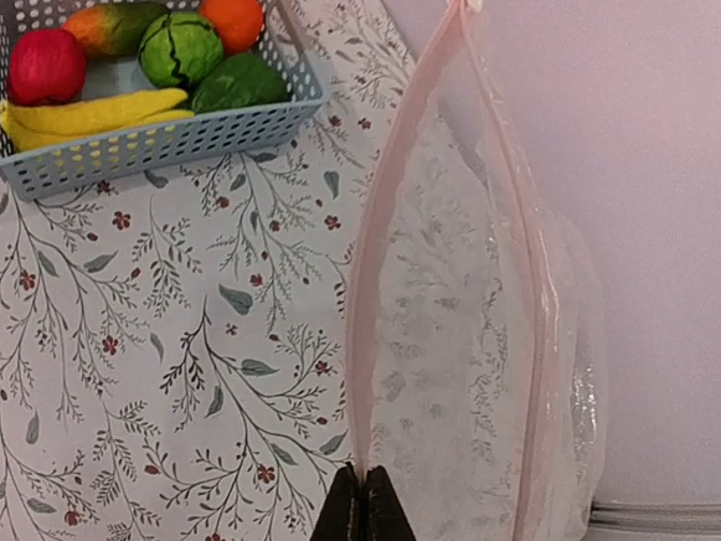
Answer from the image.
Operator: How far off is pixel (161, 149) from whoever took this picture? (in centimeters) Leave out the unit.
Robot: 31.0
Operator: How far off is pixel (173, 382) from whoever took this picture? (in centimeters) Leave out the unit.
Robot: 30.3
Operator: How far off is pixel (298, 483) from whoever took this picture? (in centimeters) Leave out the unit.
Robot: 32.7
